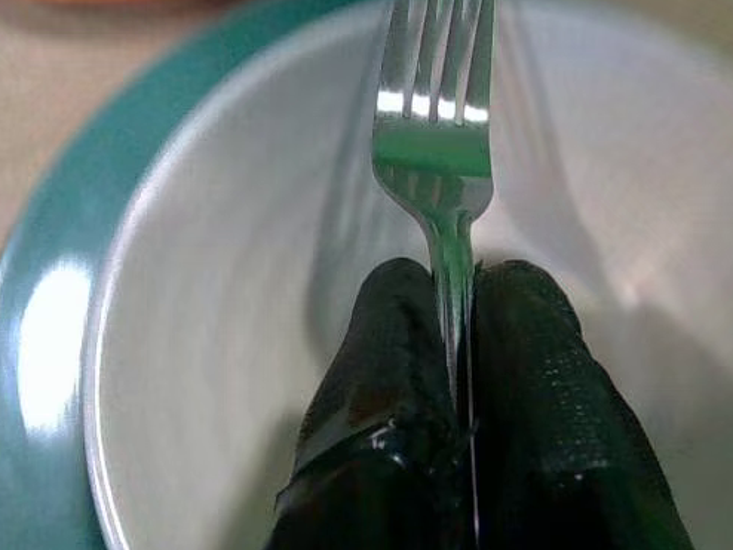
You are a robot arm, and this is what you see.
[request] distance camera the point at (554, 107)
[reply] Close to 12.4 cm.
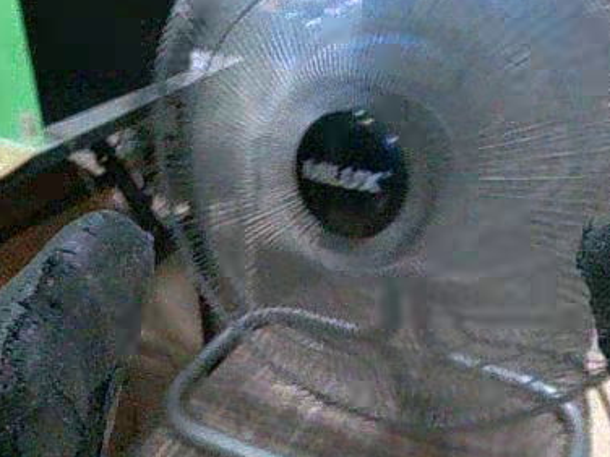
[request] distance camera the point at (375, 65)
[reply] Close to 41.4 cm.
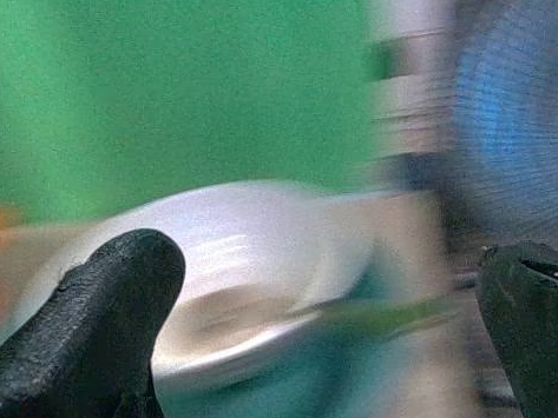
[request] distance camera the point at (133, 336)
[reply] Close to 7.8 cm.
